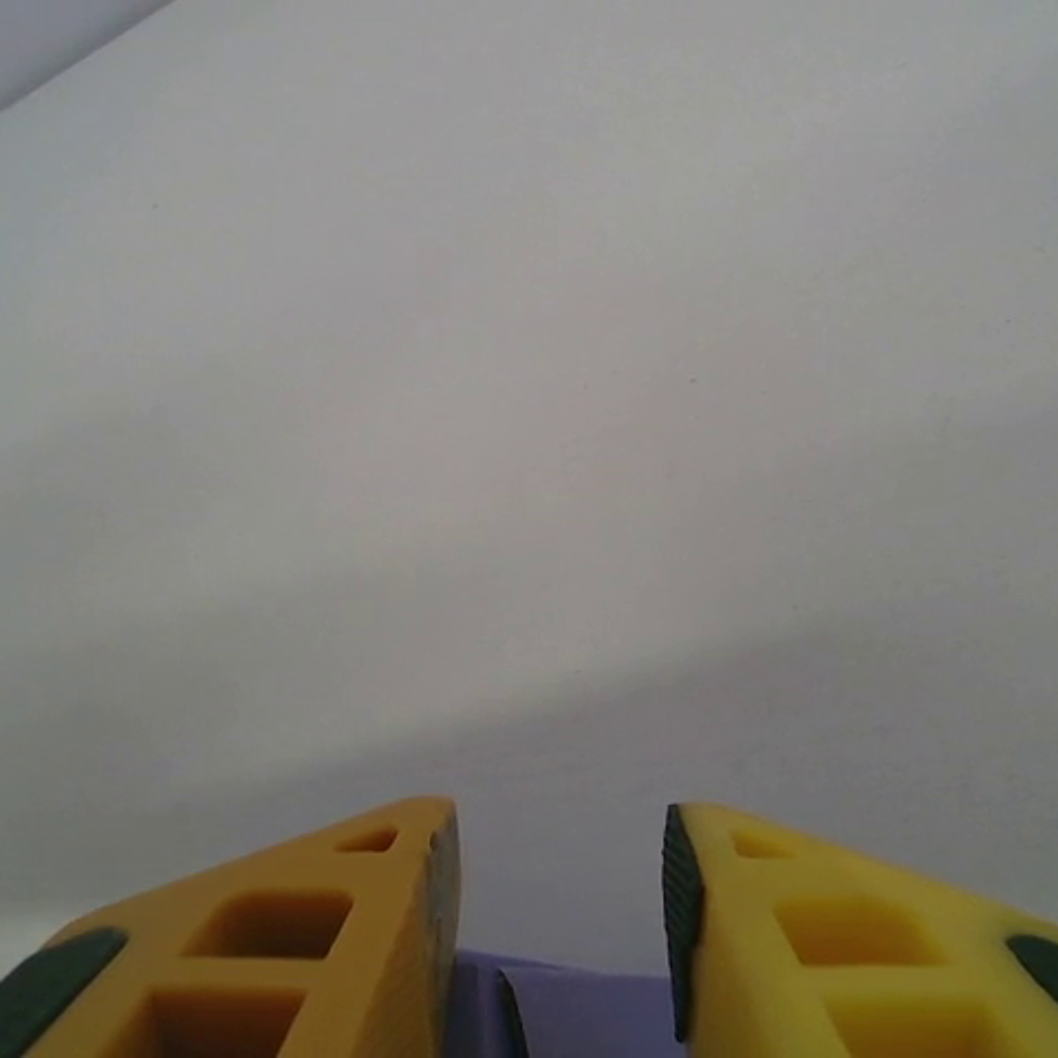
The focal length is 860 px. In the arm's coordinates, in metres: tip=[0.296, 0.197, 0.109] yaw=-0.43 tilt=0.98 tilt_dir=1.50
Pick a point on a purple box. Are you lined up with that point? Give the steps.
Purple box: at (569, 1010)
Going straight down, the gripper lands at: (798, 887)
Offset right in the image ≈ -0.050 m
Offset up in the image ≈ -0.023 m
Image right, in the arm's axes = (cos(yaw), sin(yaw)) = (cos(-0.43), sin(-0.43)) = (0.909, -0.417)
Image up, in the arm's axes = (-sin(yaw), cos(yaw)) = (0.417, 0.909)
Move = offset right * image right + offset up * image up = -0.050 * (0.909, -0.417) + (-0.023) * (0.417, 0.909) = (-0.055, 0.000) m
Target = tip + move = (0.296, 0.197) + (-0.055, 0.000) = (0.241, 0.197) m
Length of the move = sqrt((-0.055)^2 + 0.000^2) = 0.055 m
Lined up (within 0.02 m)? 0.055 >= 0.02, so no
